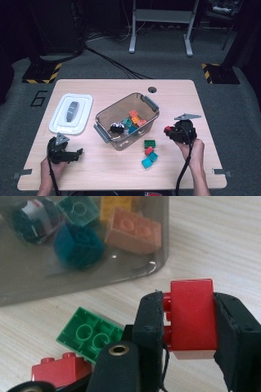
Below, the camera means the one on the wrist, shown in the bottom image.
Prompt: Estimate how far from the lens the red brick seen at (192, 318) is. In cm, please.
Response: 9.7cm

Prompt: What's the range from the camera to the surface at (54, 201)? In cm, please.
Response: 25.5cm

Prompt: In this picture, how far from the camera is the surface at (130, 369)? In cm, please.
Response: 6.4cm

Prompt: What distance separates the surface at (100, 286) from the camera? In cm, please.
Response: 23.4cm

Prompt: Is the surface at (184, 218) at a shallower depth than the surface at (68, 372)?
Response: No

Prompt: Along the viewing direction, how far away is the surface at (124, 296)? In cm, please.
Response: 22.4cm

